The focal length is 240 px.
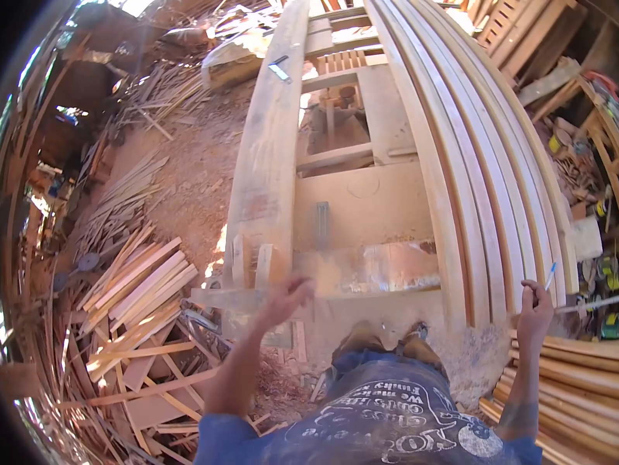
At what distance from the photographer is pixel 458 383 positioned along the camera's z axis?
38.77 inches

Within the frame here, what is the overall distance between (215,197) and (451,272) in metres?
1.91

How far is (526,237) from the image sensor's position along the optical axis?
0.36 m

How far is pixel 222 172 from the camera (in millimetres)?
2023

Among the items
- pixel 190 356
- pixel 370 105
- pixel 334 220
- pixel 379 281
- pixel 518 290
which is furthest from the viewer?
pixel 190 356

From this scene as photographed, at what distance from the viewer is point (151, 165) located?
2619 mm

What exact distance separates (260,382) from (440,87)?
1.80 m

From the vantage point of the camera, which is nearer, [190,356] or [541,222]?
[541,222]

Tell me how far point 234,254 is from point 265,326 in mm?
323

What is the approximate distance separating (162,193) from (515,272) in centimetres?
290.3

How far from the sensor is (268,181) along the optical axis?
28.24 inches

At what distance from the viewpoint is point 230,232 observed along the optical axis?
2.334 feet

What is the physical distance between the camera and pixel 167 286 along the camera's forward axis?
5.285 feet

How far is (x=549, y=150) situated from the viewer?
1066 millimetres

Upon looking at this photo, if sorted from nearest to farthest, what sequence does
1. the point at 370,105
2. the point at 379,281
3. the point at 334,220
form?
1. the point at 379,281
2. the point at 334,220
3. the point at 370,105

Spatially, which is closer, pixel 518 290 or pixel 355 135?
pixel 518 290

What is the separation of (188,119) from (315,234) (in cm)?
285.3

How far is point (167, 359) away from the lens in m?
1.37

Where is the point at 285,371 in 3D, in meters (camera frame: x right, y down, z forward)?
(-0.177, 0.890, 1.344)

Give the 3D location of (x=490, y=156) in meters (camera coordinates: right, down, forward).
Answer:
(0.437, -0.194, 0.436)

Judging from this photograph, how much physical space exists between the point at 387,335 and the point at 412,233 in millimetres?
945

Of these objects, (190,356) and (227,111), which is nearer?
(190,356)

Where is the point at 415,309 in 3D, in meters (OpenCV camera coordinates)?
(0.603, 0.444, 1.214)
